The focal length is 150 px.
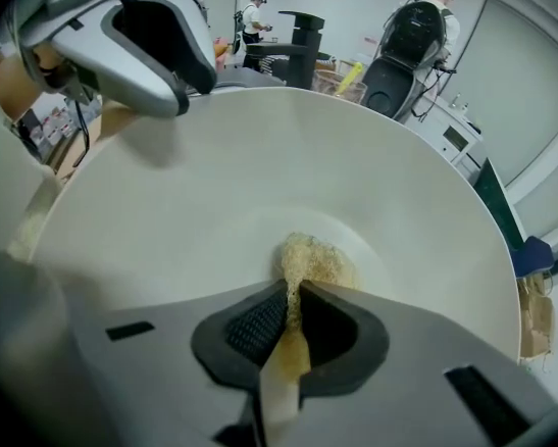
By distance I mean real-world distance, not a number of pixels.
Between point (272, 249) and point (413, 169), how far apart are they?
0.465ft

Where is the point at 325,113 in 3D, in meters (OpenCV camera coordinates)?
(0.037, -0.089, 0.103)

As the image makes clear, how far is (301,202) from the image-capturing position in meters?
0.141

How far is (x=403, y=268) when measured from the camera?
0.118 meters

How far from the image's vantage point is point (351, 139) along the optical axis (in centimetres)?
11.0

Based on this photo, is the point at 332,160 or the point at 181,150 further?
the point at 332,160

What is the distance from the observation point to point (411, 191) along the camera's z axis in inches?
4.14

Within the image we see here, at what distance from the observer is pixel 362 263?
0.130m

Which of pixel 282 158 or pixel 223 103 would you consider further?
pixel 282 158

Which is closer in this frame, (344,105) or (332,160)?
(344,105)

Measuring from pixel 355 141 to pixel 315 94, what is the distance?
0.051 m

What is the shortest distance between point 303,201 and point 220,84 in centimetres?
50.2

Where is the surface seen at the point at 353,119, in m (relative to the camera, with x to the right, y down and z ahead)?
(0.059, -0.084, 0.100)

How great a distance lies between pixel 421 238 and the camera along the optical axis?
11.1 centimetres

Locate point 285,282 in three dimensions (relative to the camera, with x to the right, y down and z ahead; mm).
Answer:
(4, 40, 104)

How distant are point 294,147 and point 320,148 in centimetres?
2.4

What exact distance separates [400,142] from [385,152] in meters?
0.016

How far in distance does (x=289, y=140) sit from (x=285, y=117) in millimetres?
19

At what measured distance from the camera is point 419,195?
10.1 cm

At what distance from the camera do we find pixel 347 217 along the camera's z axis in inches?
5.42

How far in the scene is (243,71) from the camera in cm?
40.7
